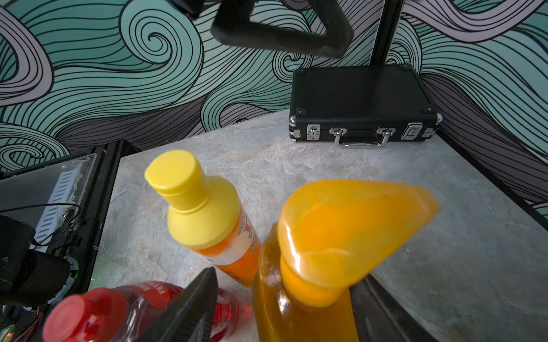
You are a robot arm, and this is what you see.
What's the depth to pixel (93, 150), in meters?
In camera coordinates, pixel (93, 150) has a depth of 0.491 meters.
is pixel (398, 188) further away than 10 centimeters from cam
Nope.
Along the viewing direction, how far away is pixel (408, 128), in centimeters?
Pixel (408, 128) appears at a camera distance of 38.1 centimeters.
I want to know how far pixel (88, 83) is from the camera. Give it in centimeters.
The camera sees pixel (88, 83) at a depth of 40.4 centimeters.
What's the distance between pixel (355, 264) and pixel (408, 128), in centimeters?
The distance of pixel (355, 264) from pixel (408, 128) is about 41.4 centimeters.
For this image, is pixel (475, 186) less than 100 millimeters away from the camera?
Nope.
